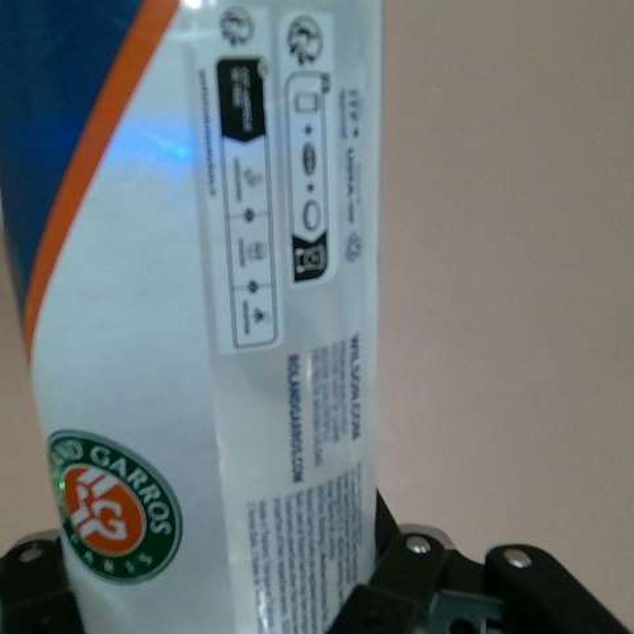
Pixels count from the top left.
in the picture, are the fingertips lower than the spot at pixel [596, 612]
No.
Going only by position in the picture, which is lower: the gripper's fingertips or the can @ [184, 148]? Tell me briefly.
In the picture, the gripper's fingertips appear lower than the can @ [184, 148].
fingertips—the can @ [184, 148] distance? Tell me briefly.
The gap is 4.9 in.
